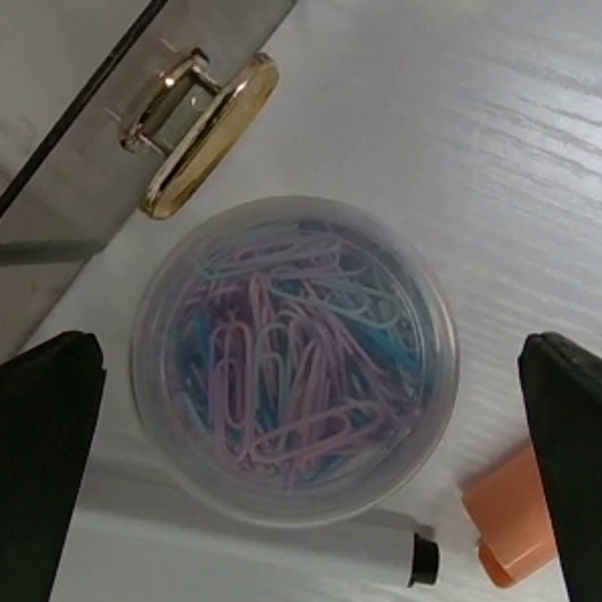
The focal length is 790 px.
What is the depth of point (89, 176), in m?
0.148
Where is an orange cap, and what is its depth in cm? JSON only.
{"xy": [506, 504], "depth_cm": 17.6}
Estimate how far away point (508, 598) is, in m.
0.189
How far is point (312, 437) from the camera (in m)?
0.153
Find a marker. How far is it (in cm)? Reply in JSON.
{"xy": [370, 552], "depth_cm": 18.3}
